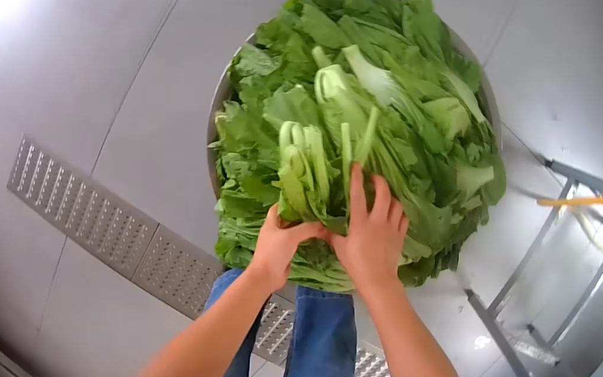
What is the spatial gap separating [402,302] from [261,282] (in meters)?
0.174

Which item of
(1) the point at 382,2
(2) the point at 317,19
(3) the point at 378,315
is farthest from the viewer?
(1) the point at 382,2

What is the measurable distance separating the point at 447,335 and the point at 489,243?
0.404 metres

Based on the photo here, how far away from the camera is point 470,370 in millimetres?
1307

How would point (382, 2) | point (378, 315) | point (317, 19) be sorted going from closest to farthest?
point (378, 315) < point (317, 19) < point (382, 2)

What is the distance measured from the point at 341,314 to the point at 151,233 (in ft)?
1.979

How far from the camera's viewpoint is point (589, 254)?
1129mm

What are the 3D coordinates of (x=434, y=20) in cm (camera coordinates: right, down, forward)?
(29.2, -35.0, 67.5)

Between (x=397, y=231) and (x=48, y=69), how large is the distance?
1117 mm

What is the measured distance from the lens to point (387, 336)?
0.397 metres

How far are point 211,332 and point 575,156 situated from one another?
4.158 feet

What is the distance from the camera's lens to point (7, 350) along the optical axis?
1.095 m

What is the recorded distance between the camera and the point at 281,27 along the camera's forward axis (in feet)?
1.952

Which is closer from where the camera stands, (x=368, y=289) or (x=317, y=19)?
(x=368, y=289)

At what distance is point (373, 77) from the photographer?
59.4 centimetres

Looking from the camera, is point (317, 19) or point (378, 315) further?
point (317, 19)

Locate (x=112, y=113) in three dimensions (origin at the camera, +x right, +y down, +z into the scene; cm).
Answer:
(-55.1, -22.3, 95.1)

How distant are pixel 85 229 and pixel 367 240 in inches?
38.43

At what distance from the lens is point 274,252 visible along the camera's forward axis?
44.2cm

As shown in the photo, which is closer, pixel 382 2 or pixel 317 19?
pixel 317 19

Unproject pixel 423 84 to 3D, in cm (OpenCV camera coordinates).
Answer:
(23.1, -19.1, 63.5)

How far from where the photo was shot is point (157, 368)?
0.917ft

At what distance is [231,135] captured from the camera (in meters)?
0.553
